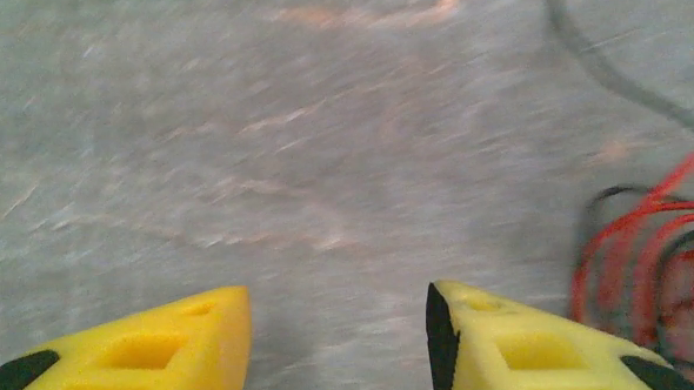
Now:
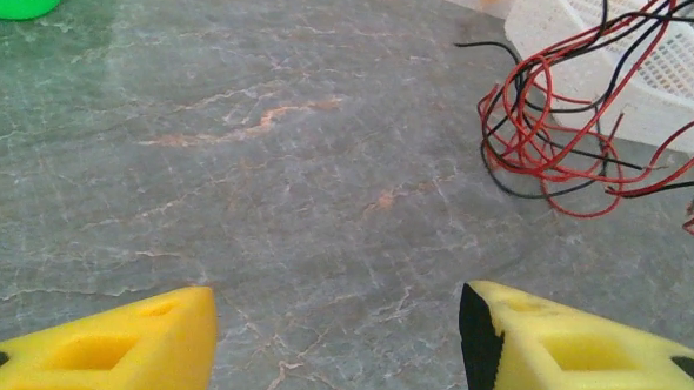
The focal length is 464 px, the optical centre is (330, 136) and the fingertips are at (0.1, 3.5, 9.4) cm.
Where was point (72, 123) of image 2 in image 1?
out of view
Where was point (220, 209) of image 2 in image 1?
[369, 131]
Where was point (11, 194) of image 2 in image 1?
[78, 70]
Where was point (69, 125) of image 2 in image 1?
out of view
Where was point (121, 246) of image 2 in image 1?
[222, 169]
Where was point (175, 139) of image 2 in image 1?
[314, 15]
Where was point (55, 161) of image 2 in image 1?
[142, 28]
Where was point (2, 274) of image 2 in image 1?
[55, 188]
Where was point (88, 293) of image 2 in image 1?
[170, 235]
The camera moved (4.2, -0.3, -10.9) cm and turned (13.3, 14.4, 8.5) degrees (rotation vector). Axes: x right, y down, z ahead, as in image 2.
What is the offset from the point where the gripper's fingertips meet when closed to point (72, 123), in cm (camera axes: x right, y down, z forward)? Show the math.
Same point in image 1: out of view, so can't triangulate
Depth by eye ≈ 29.4 cm
Right of the camera ≈ -16.5 cm
Down from the camera ≈ -0.8 cm
Offset = (right, down, depth) - fingertips = (-16.5, -0.8, 29.4) - (0.1, 3.5, 9.4) = (-16.6, -4.3, 20.0) cm
Is that point where the fingertips would close? no
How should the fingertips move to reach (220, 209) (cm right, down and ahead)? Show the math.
Same point in image 1: (369, 131)
Lens distortion: small
With the camera's turn undone = (369, 131) rotated by (-13.3, -14.4, -8.5) degrees = (258, 244)
Disparity in x = 258 - 220 = 38 px
Pixels from centre = 258 - 330 = -72 px
Depth = (focal length × move right - pixels from centre × move ahead) / disparity = (464 × 4.2 - (-72) × (-10.9)) / 38 = (1948.8 - 784.8) / 38 = 1164 / 38 = 30.6 cm
Right of the camera = (x - centre x) × depth / focal length = (220 - 330) × 30.6 / 464 = -7.3 cm
Down from the camera = (y - centre y) × depth / focal length = (209 - 136) × 30.6 / 464 = 4.8 cm
Offset = (right, down, depth) - fingertips = (-7.3, 4.8, 30.6) - (0.1, 3.5, 9.4) = (-7.4, 1.3, 21.2) cm
Is that point where the fingertips would close? no
